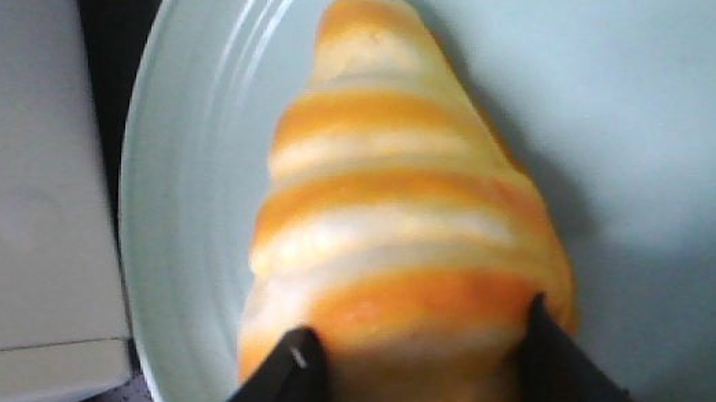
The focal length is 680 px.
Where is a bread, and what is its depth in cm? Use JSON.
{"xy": [405, 237], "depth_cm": 11.2}
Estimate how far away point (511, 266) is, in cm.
11.4
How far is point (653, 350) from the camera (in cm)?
14.1
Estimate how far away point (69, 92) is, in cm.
20.5
